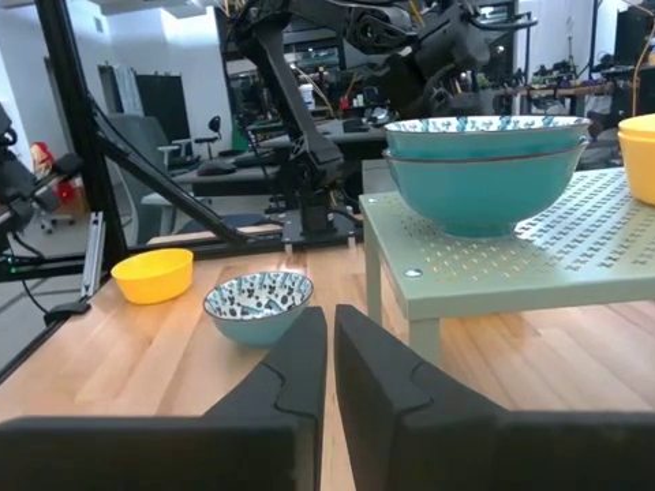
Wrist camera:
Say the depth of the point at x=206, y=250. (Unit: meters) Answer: 0.767 meters
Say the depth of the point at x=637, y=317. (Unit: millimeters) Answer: 472 millimeters
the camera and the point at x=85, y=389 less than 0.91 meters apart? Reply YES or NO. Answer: YES
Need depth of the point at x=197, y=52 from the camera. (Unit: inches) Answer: 211.8 inches
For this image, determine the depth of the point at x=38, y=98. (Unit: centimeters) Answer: 460.2 centimeters
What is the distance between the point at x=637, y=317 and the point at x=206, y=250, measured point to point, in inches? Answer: 23.9 inches
